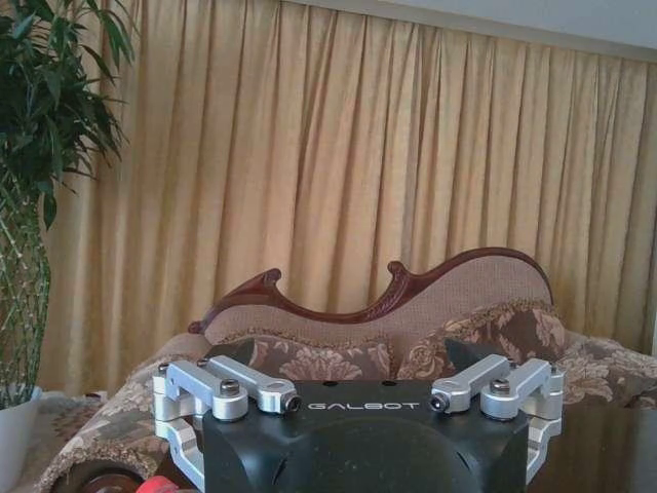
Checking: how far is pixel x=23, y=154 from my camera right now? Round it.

1.46m

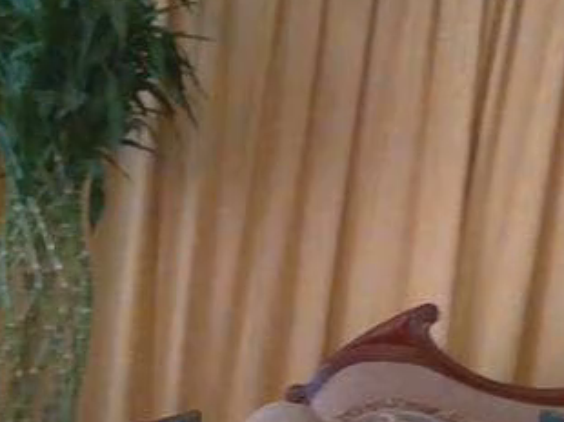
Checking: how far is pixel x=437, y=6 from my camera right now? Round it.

2.45m

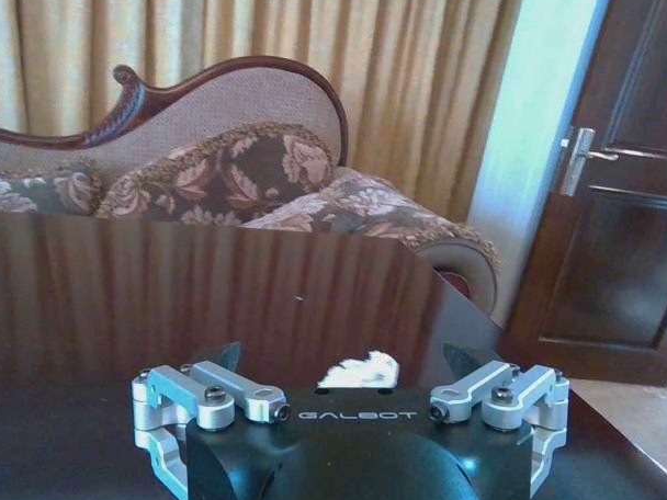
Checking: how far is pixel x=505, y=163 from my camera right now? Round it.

1.89m

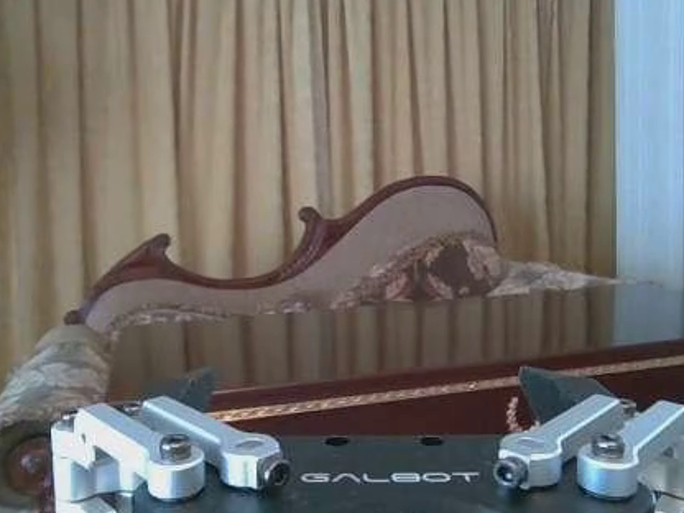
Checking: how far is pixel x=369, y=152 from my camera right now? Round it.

3.15m

